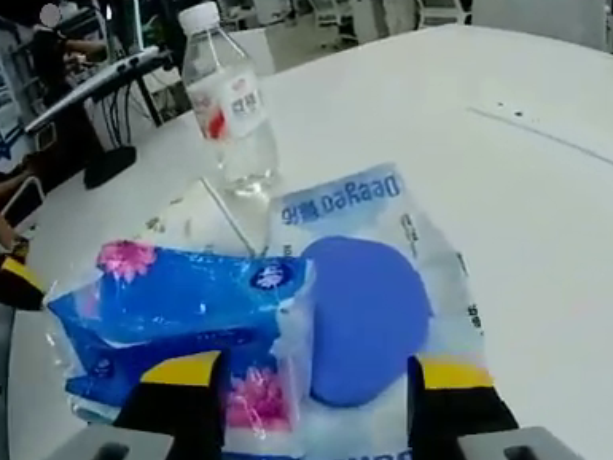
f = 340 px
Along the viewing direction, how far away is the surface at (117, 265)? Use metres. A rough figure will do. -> Roughly 0.18 m.
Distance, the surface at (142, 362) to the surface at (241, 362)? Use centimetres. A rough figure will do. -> I get 5 cm.
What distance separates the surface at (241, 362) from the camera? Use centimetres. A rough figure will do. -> The surface at (241, 362) sits about 14 cm away.
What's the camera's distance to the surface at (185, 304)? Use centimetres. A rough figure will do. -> That's 16 cm.
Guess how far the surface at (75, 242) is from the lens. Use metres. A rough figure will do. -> About 0.33 m from the camera.
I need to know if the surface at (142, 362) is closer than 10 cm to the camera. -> no
